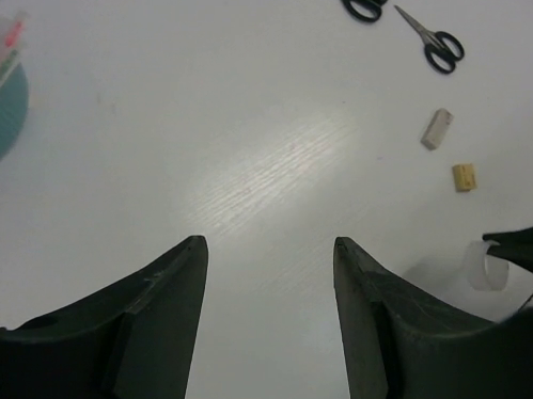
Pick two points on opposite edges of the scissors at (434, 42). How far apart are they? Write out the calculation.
Real span: about 10.8 cm
Edges: (398, 6), (455, 63)
Apparent span = sqrt((455 - 398)^2 + (63 - 6)^2) = 81 px
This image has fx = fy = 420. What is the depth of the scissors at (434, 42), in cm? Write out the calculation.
Depth = focal length * real span / apparent span = 420 * 10.8 / 81 = 56.0 cm
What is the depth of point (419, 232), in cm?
49.8
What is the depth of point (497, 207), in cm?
54.0
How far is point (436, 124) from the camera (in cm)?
52.3
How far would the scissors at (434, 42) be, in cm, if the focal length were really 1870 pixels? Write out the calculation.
Depth = focal length * real span / apparent span = 1870 * 10.8 / 81 = 249.3 cm
